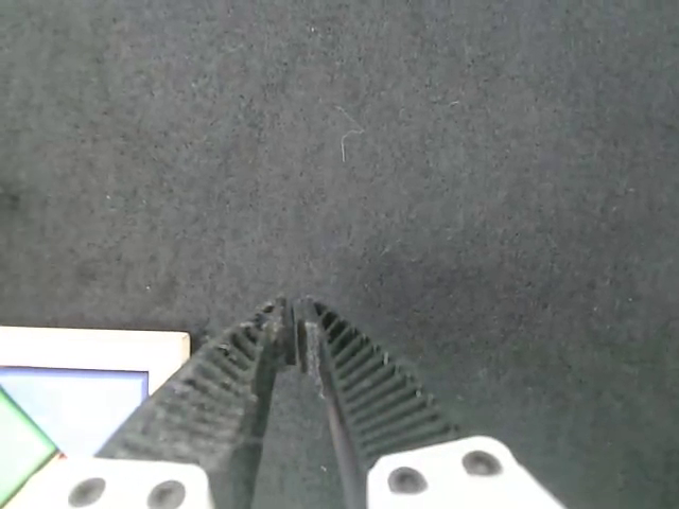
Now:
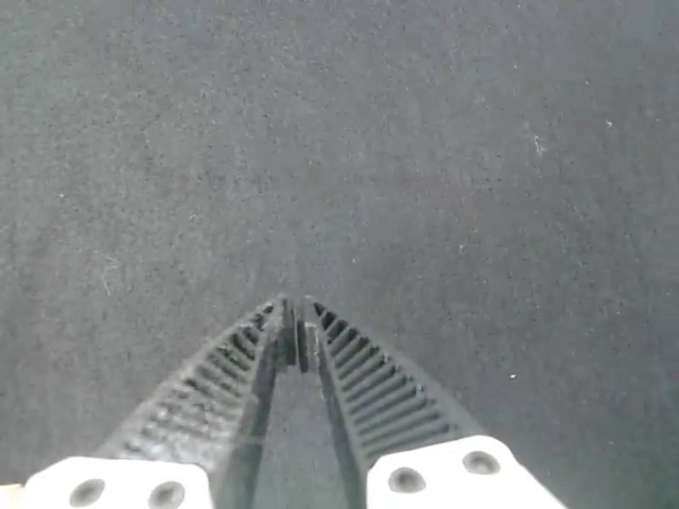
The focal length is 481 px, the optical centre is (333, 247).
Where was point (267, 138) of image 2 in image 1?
[559, 37]
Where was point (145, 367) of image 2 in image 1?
[359, 251]
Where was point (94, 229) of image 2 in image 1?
[338, 82]
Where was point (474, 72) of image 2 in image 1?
out of view
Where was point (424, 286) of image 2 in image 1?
[676, 260]
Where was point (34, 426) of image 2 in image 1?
[227, 276]
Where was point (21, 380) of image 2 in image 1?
[223, 223]
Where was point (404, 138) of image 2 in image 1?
out of view
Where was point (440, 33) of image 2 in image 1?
out of view
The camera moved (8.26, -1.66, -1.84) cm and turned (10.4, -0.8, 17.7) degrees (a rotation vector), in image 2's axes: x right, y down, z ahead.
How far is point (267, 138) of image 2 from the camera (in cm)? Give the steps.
Match in image 1: (559, 37)
Lens distortion: small
With the camera's turn undone = (559, 37) rotated by (-10.4, 0.8, -17.7) degrees = (494, 78)
Disparity in x = 494 - 267 = 227 px
Pixels from centre = 494 - 333 = 161 px
Depth = (focal length * move right - pixels from centre * move ahead) / disparity = (481 * 8.26 - 161 * (-1.84)) / 227 = (3973.06 - (-296.24)) / 227 = 4269.3 / 227 = 18.8 cm
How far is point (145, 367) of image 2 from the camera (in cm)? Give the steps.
Match in image 1: (359, 251)
Lens distortion: small
With the camera's turn undone = (359, 251) rotated by (-10.4, 0.8, -17.7) degrees = (380, 329)
Disparity in x = 380 - 145 = 235 px
Pixels from centre = 380 - 333 = 47 px
Depth = (focal length * move right - pixels from centre * move ahead) / disparity = (481 * 8.26 - 47 * (-1.84)) / 235 = (3973.06 - (-86.48)) / 235 = 4059.54 / 235 = 17.3 cm
